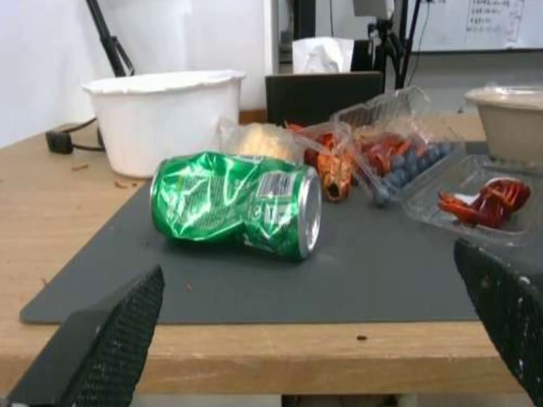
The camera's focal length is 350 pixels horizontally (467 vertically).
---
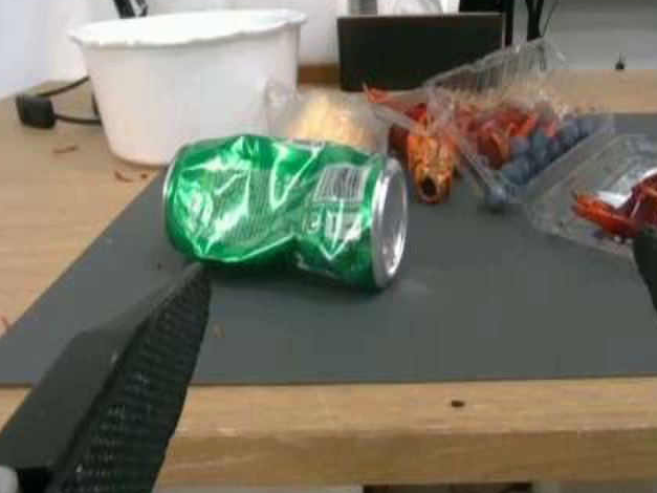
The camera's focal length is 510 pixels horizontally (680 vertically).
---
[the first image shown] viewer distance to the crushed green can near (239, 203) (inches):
11
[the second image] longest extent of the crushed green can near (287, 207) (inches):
6
